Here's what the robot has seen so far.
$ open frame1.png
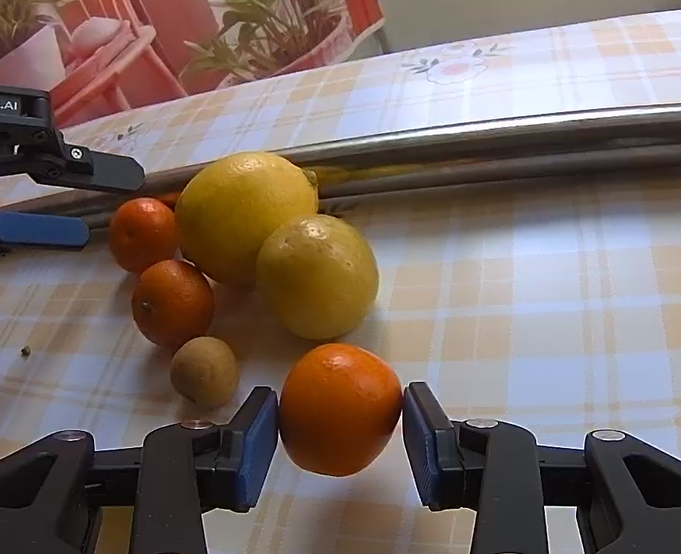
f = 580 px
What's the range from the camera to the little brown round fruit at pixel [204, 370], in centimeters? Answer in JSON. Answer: {"result_cm": 21.4}
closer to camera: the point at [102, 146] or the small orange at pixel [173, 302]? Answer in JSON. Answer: {"result": "small orange at pixel [173, 302]"}
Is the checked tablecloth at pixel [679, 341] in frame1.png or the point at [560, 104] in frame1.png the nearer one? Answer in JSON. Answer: {"result": "checked tablecloth at pixel [679, 341] in frame1.png"}
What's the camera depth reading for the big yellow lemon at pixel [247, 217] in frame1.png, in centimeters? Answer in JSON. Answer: {"result_cm": 23.4}
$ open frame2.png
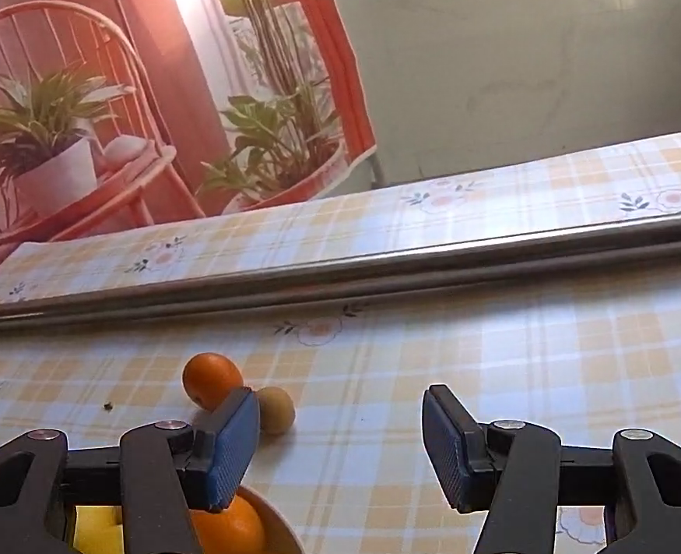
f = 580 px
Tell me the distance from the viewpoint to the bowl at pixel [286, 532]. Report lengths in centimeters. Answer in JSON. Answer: {"result_cm": 23.2}
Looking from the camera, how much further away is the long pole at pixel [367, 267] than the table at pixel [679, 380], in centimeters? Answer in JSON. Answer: {"result_cm": 12.6}
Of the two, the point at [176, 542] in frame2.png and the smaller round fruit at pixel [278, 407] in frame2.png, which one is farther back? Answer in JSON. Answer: {"result": "smaller round fruit at pixel [278, 407] in frame2.png"}
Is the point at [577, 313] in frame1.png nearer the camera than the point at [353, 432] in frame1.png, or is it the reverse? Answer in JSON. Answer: {"result": "point at [353, 432] in frame1.png"}
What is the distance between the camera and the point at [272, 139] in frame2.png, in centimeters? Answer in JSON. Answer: {"result_cm": 113.8}
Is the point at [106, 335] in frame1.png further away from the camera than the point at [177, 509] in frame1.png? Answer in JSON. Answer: {"result": true}
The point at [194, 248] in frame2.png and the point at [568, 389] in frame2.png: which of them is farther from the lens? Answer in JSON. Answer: {"result": "point at [194, 248] in frame2.png"}
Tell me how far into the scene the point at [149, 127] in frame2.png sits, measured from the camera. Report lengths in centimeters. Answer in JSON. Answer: {"result_cm": 94.0}
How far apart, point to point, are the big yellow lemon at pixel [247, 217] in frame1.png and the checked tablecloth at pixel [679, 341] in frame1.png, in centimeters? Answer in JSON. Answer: {"result_cm": 17.2}
